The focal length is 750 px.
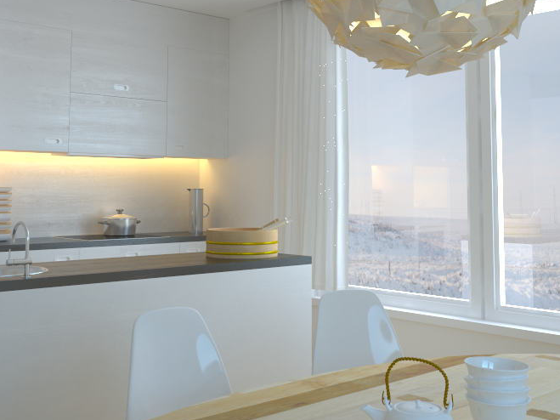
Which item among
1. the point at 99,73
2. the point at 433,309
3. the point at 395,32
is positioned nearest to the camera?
the point at 395,32

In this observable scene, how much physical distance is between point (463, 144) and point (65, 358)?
267 centimetres

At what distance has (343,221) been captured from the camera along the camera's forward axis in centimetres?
513

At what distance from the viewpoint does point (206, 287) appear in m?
3.52

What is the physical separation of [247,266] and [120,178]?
2.53 metres

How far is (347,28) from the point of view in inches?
70.7

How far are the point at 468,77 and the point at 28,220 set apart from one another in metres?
3.20

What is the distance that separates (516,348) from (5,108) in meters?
3.46

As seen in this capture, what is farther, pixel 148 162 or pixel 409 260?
pixel 148 162

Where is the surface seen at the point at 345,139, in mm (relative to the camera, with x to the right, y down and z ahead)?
(449, -486, 5130)

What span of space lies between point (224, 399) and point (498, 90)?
116 inches

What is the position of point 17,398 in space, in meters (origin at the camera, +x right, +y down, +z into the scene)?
(-0.99, 0.70, 2.93)

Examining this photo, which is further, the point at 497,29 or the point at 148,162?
the point at 148,162

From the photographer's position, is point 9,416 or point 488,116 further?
point 488,116

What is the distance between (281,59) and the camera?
5.55 m

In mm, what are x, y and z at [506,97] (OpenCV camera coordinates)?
(1326, -656, 4341)

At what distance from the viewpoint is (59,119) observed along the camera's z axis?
512 cm

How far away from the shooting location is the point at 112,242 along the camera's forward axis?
17.1ft

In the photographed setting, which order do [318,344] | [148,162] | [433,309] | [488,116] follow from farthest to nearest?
[148,162] > [433,309] > [488,116] > [318,344]

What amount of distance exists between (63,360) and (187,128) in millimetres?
3051

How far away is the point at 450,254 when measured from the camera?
467 centimetres

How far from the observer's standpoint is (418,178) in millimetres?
4829

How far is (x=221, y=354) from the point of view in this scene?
141 inches
